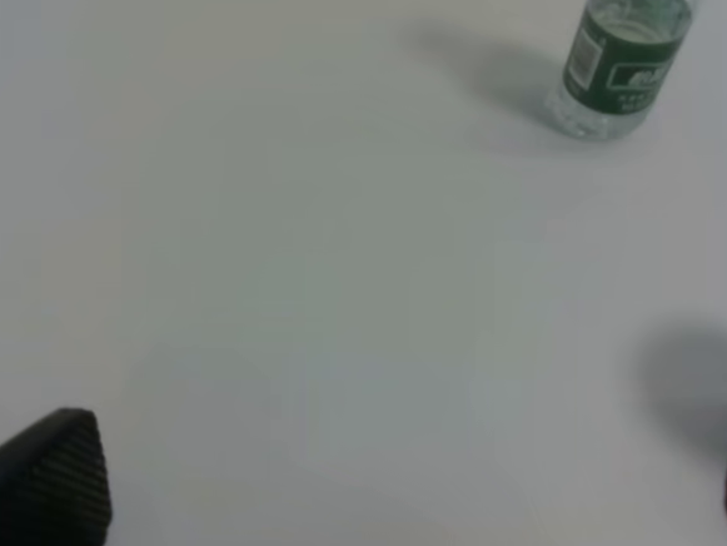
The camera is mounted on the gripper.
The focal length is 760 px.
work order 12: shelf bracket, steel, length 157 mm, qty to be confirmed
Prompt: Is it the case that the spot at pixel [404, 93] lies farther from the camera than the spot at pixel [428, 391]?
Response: yes

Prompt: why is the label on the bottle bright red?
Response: it's not red, it's green

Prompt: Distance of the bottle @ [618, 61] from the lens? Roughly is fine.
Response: 41 cm

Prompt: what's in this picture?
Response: a clear plastic bottle with a green label stands near the top right of a plain pale surface, with a dark ridged gripper finger poking in at the lower left.

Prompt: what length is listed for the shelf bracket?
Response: 157 mm

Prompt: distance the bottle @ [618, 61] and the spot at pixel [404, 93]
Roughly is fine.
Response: 14 cm

